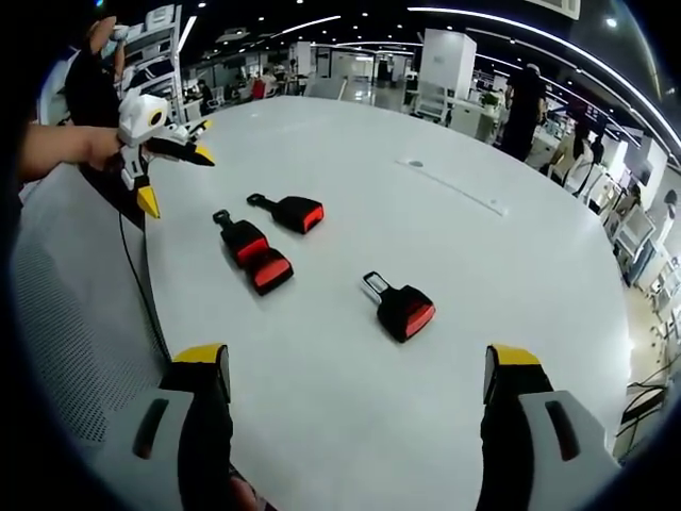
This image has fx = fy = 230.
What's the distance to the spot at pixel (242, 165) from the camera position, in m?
0.493 meters
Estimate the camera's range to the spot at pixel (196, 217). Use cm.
34.7 centimeters
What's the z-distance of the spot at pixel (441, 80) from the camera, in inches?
101.9 inches
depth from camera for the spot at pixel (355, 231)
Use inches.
13.3 inches
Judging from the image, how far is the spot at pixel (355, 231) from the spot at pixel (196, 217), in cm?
29.8 centimeters
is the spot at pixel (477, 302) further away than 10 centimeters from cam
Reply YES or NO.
YES
